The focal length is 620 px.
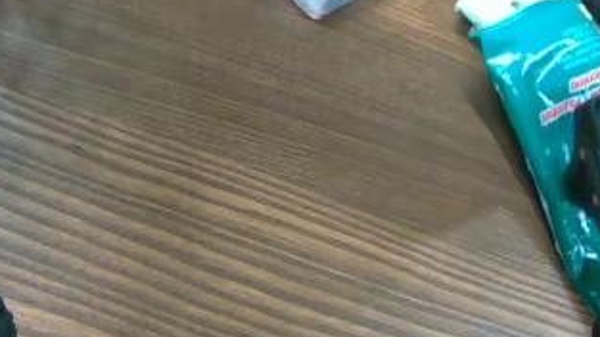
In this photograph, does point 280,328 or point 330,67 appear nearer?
point 280,328

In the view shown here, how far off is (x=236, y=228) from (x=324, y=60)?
11.2cm

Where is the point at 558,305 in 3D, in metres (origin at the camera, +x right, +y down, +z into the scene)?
(0.138, 0.073, 0.335)

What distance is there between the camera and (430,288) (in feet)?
1.026

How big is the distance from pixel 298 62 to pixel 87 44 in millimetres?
109

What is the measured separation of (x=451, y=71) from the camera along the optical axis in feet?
1.228

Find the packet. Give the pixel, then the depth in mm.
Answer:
(566,75), 349 mm

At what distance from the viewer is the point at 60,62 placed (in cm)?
29.0

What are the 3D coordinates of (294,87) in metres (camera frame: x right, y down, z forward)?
(-0.003, -0.044, 0.330)

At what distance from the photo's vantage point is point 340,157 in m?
0.323

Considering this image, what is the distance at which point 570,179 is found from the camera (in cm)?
32.2

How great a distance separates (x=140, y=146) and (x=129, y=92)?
0.028m

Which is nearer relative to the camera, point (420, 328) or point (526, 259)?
point (420, 328)

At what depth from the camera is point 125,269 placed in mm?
266

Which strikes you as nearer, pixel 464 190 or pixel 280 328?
pixel 280 328

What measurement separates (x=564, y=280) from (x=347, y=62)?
0.555 ft

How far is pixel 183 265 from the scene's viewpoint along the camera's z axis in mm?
275

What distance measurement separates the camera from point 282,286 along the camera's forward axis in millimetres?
287
